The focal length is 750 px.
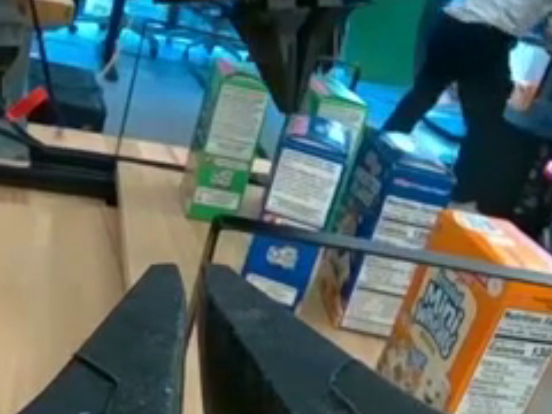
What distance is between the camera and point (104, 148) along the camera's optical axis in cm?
81.3

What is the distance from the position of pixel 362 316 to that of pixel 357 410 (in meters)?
0.46

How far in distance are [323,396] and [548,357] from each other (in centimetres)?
34.4

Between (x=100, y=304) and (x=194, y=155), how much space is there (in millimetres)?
155

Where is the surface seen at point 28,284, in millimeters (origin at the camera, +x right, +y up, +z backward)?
(-182, -57, -537)

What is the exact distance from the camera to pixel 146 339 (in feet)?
0.26

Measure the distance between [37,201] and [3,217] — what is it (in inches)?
2.07

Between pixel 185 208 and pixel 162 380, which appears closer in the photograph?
pixel 162 380

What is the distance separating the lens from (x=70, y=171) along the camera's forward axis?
70.3 cm

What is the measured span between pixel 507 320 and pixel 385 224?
0.13 m

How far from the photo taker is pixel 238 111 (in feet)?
1.92

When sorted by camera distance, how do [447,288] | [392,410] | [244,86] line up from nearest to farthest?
[392,410]
[447,288]
[244,86]

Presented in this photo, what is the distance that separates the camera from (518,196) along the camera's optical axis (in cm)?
343.6

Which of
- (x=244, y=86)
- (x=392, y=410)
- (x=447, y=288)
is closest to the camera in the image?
(x=392, y=410)

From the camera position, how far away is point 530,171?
11.113 ft

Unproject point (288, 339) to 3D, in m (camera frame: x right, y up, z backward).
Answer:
(0.001, -0.014, -0.083)

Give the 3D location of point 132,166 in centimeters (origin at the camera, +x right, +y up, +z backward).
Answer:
(-13.4, 3.7, -68.8)

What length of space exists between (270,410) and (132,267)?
18.04 inches

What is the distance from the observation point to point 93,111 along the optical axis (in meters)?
2.12

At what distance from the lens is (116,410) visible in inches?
2.53

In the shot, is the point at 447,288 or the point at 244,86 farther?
the point at 244,86

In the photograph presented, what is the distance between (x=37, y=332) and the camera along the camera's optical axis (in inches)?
19.17

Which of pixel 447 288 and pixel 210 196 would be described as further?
pixel 210 196
